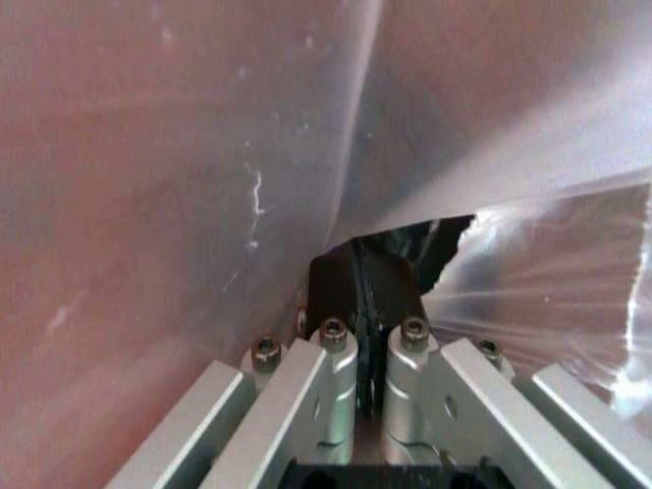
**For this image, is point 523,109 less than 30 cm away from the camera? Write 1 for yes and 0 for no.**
1

